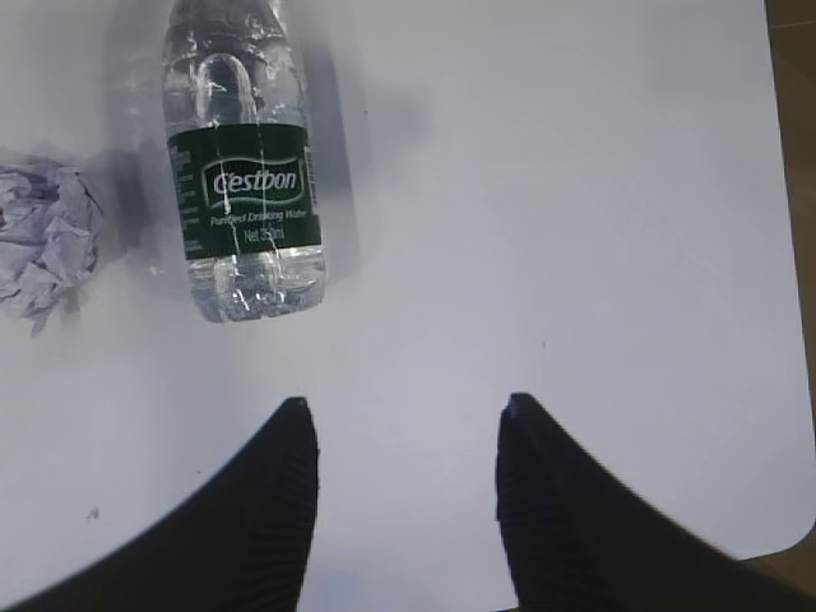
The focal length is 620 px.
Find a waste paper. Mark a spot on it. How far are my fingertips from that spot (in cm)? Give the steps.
Where the fingertips would meet: pixel (404, 413), depth ≈ 12.1 cm
Waste paper: pixel (45, 242), depth ≈ 26.5 cm
Forward = object depth − fingertip depth = 26.5 − 12.1 = 14.4 cm
Right of the fingertips ≈ -15.2 cm
Down from the fingertips ≈ -4.2 cm
Distance = √(forward² + right² + down²) = √(14.4² + (-15.2)² + (-4.2)²) = 21.4 cm
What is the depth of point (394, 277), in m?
0.327
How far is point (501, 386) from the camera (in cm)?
33.6
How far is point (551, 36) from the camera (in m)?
0.322
